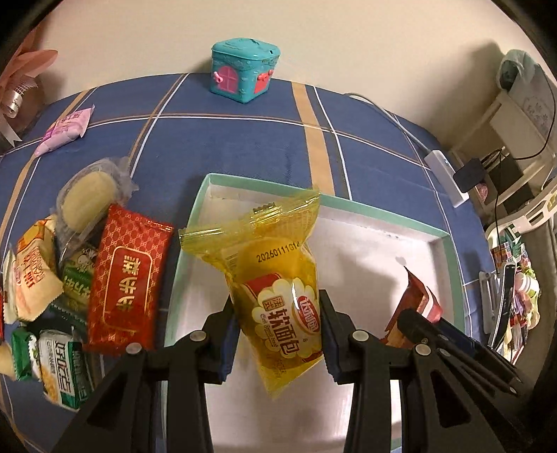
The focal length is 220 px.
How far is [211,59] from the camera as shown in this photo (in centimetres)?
28.9

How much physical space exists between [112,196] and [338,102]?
15.10 inches

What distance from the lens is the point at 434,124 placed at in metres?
0.419

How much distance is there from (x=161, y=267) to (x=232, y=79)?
255 millimetres

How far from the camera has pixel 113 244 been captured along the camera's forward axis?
0.127 m

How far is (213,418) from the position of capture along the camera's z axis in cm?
10.7

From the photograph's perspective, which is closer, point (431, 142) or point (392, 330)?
point (392, 330)

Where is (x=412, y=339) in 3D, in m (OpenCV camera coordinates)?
(0.090, 0.074, 0.110)

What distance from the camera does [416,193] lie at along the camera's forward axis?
0.278 metres

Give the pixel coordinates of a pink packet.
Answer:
[66,129]

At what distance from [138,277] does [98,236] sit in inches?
2.11

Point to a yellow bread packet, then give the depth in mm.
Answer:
(277,280), 91 mm

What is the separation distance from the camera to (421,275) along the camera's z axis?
0.211 metres

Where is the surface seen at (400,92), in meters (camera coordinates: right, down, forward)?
(0.270, -0.304, 0.356)

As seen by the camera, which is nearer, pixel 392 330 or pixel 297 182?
pixel 392 330

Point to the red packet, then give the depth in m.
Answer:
(415, 301), 0.133 m

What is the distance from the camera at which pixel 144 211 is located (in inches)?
6.66

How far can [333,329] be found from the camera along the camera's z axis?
3.19 inches

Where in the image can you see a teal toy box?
[246, 69]

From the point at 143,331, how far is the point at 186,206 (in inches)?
4.40

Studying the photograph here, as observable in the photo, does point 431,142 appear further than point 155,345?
Yes
